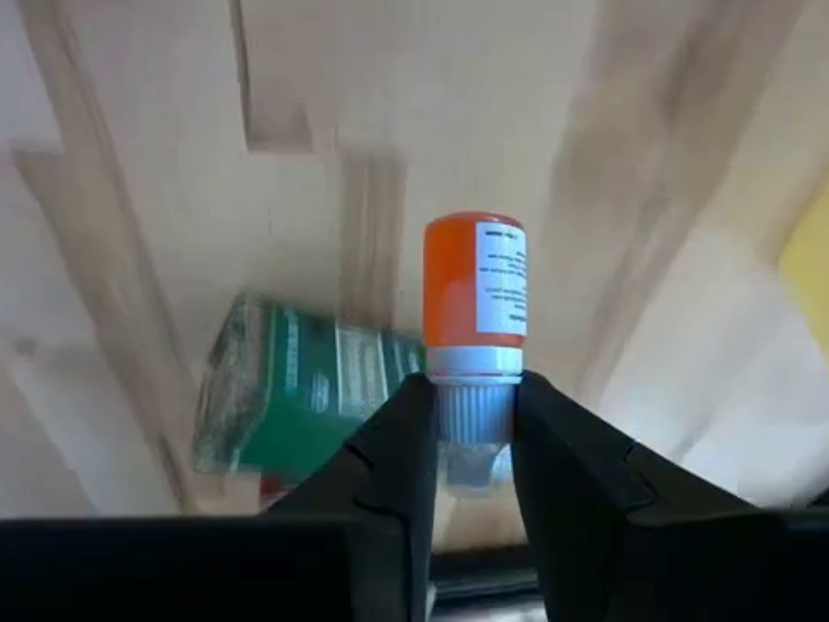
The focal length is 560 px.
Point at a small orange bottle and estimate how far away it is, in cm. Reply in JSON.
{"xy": [474, 279], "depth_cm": 9.7}
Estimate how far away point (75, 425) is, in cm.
20.8
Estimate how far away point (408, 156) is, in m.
0.158
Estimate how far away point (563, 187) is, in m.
0.173
